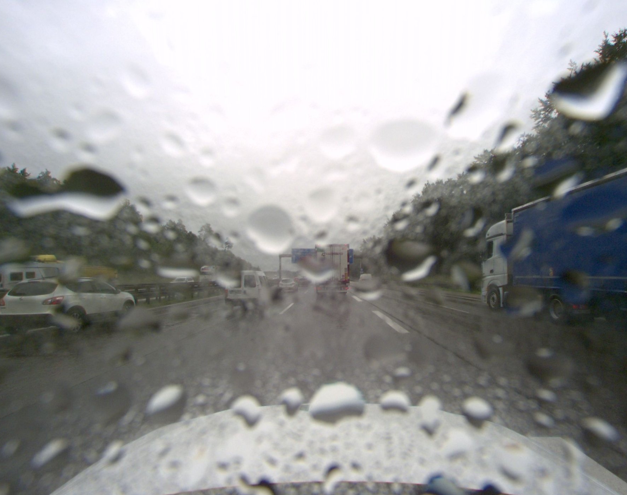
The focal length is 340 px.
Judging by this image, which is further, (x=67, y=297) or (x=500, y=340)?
(x=67, y=297)

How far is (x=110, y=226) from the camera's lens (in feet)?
262

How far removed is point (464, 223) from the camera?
4489cm

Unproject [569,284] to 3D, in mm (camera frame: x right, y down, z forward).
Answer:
(7205, 1047, 9351)

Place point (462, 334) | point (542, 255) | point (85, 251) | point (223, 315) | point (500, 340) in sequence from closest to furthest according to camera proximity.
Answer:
1. point (500, 340)
2. point (462, 334)
3. point (542, 255)
4. point (223, 315)
5. point (85, 251)

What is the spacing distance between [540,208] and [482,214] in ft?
122

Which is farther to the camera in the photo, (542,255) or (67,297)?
(542,255)

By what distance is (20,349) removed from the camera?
866 cm

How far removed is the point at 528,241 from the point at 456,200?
4592 centimetres

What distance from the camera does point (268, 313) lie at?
15.5 m

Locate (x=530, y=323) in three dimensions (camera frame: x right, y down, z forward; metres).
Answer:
(6.75, 2.34, 10.28)

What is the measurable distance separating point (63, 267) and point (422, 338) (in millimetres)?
31251

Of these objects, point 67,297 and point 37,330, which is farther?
point 67,297

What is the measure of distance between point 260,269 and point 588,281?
470 inches

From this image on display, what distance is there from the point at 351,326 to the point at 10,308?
19.9m

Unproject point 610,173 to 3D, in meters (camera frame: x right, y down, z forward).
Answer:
(7.25, -1.75, 8.30)

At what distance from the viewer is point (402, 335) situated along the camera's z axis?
836cm

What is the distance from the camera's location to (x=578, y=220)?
9.30 metres

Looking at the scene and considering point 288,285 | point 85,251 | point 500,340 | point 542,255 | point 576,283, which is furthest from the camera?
point 85,251

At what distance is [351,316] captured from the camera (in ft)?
83.3

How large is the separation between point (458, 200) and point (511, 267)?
4189 centimetres

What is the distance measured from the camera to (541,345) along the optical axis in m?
7.07

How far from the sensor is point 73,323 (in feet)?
31.6
